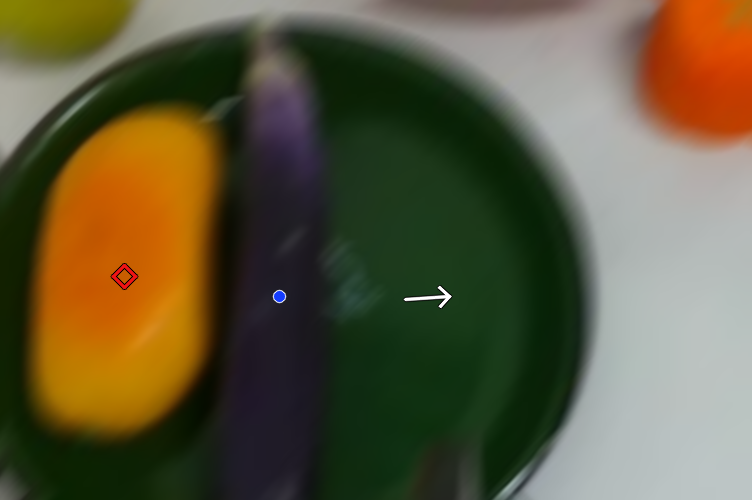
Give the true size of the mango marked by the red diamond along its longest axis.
115mm
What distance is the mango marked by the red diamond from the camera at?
439mm
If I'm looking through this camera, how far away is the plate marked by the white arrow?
492mm
